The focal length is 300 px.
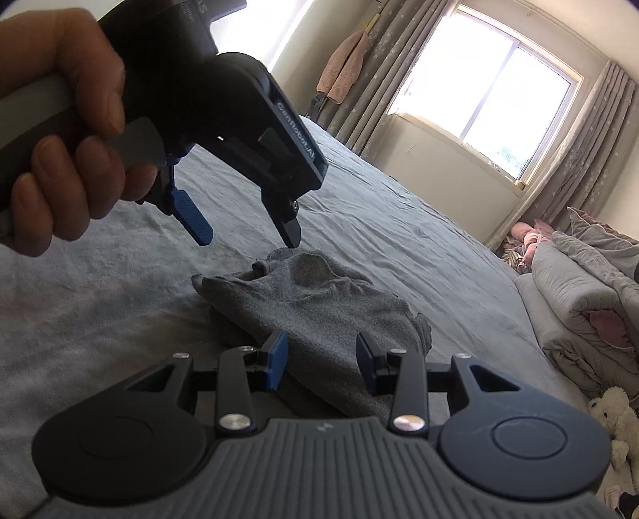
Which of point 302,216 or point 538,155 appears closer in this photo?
point 302,216

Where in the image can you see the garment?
(320,303)

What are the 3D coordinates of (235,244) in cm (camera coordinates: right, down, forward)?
(-9.2, -2.1, 30.9)

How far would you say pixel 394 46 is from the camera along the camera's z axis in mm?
1973

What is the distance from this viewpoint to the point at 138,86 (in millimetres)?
87

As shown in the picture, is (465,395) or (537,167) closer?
(465,395)

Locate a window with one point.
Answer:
[491,100]

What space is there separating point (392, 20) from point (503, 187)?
178.9cm

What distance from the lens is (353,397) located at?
0.149 metres

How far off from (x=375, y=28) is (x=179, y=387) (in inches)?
116.01

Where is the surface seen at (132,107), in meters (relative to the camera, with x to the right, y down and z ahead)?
(-0.077, -0.064, 0.091)

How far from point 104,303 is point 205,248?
0.124 meters

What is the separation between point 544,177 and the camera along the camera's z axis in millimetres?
1716

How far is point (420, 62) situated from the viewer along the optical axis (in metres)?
2.064

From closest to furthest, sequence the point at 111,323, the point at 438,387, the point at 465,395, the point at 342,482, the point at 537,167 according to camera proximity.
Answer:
1. the point at 342,482
2. the point at 465,395
3. the point at 438,387
4. the point at 111,323
5. the point at 537,167

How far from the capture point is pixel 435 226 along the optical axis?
998 mm

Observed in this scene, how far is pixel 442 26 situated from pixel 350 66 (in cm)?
101.1

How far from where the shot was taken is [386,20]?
6.422 feet

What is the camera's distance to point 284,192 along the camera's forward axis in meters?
0.150
